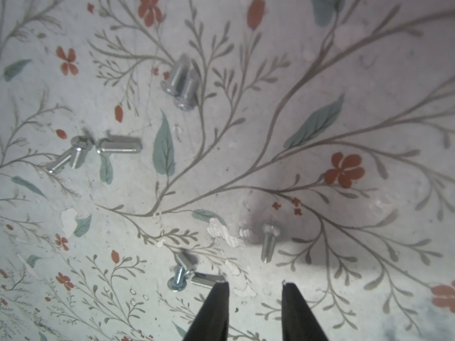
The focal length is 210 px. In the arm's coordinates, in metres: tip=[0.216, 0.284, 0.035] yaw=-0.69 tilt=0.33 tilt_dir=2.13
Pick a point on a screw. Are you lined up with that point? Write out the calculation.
Screw: pixel (179, 68)
Spot straight below the gripper: (268, 260)
Gap right in the picture ≈ -0.041 m
Gap up in the picture ≈ 0.091 m
Picture right, in the arm's axes = (cos(yaw), sin(yaw)) = (cos(-0.69), sin(-0.69)) = (0.771, -0.637)
Picture up, in the arm's axes = (-sin(yaw), cos(yaw)) = (0.637, 0.771)
Move = gap right * picture right + gap up * picture up = -0.041 * (0.771, -0.637) + 0.091 * (0.637, 0.771) = (0.026, 0.096) m
Goal = tip + move = (0.216, 0.284) + (0.026, 0.096) = (0.242, 0.380) m
Distance to move = sqrt(0.026^2 + 0.096^2) = 0.099 m
Lined up (within 0.02 m)? 0.099 >= 0.02, so no
